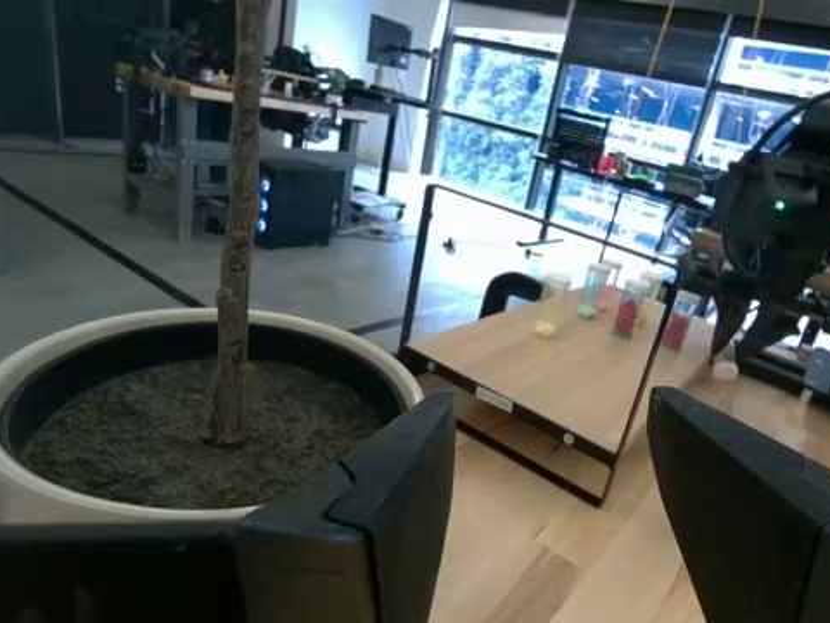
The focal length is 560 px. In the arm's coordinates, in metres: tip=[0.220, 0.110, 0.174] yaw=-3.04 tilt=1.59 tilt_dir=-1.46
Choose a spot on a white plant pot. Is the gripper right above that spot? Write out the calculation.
White plant pot: pixel (28, 500)
Where the gripper would land: below the image
Error right in the image ≈ -0.111 m
Error up in the image ≈ 0.013 m
Image right, in the arm's axes = (cos(yaw), sin(yaw)) = (cos(-3.04), sin(-3.04)) = (-0.995, -0.101)
Image up, in the arm's axes = (-sin(yaw), cos(yaw)) = (0.101, -0.995)
Move = error right * image right + error up * image up = -0.111 * (-0.995, -0.101) + 0.013 * (0.101, -0.995) = (0.112, -0.002) m
Goal = tip + move = (0.220, 0.110) + (0.112, -0.002) = (0.332, 0.108) m
Length of the move = sqrt(0.112^2 + (-0.002)^2) = 0.112 m
Lined up (within 0.02 m)? 0.112 >= 0.02, so no
